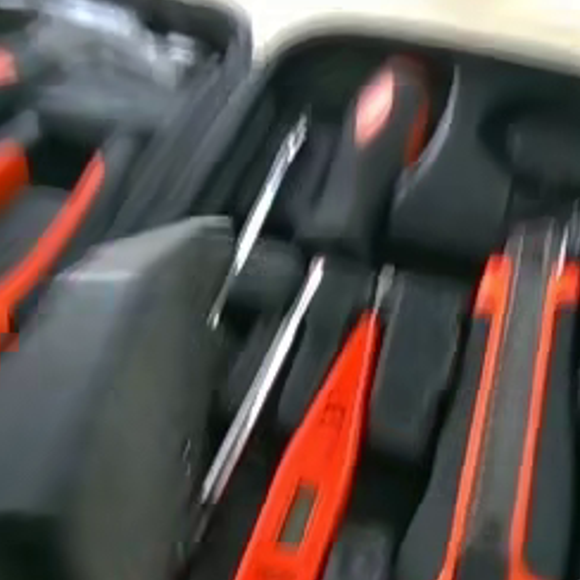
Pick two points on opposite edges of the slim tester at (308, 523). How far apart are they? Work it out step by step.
Physical size ≈ 1.8 cm
Endpoints: (262, 507), (336, 533)
Apparent size = √((336 − 262)² + (533 − 507)²) = 78 px
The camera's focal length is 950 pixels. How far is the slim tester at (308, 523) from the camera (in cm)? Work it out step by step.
Depth = focal length × physical size ÷ apparent size = 950 × 1.8 ÷ 78 = 21.9 cm
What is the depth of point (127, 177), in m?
0.28
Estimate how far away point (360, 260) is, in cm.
27.1
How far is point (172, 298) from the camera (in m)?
0.09
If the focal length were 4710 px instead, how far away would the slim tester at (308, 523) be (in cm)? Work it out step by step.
Depth = focal length × physical size ÷ apparent size = 4710 × 1.8 ÷ 78 = 108.7 cm
